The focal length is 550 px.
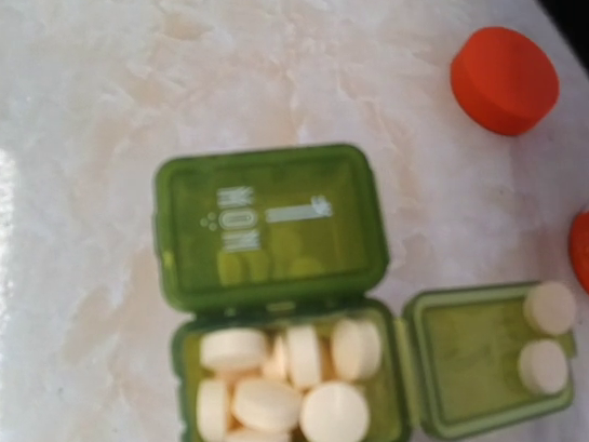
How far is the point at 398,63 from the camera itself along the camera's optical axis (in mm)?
252

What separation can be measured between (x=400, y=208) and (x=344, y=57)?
2.98 inches

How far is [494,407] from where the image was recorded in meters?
0.10

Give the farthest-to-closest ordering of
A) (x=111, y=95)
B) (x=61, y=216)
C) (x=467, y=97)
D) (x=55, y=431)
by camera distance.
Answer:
(x=467, y=97) > (x=111, y=95) > (x=61, y=216) > (x=55, y=431)

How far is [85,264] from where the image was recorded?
19.4 centimetres

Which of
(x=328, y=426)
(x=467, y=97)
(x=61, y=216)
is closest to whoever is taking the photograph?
(x=328, y=426)

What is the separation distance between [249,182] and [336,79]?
157 mm

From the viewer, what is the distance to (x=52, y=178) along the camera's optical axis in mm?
203

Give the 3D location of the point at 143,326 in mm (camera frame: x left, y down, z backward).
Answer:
(54, 37, -191)

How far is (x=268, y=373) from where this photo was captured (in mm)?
95

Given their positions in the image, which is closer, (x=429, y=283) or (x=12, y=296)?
(x=12, y=296)

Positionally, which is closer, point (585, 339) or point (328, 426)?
point (328, 426)

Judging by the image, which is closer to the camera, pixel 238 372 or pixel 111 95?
pixel 238 372

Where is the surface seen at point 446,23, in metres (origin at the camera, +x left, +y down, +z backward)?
(-0.078, -0.101, -0.268)

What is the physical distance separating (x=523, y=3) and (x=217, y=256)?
0.893ft

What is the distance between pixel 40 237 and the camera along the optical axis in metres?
0.19

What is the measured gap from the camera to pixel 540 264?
23.0 cm

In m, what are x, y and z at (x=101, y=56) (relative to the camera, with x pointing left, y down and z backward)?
(0.083, -0.070, -0.225)

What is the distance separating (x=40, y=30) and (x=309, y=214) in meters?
0.19

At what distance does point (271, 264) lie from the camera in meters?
0.09

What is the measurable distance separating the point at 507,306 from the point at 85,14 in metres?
0.21

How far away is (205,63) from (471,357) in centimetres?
17.7

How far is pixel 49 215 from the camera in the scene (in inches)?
7.78
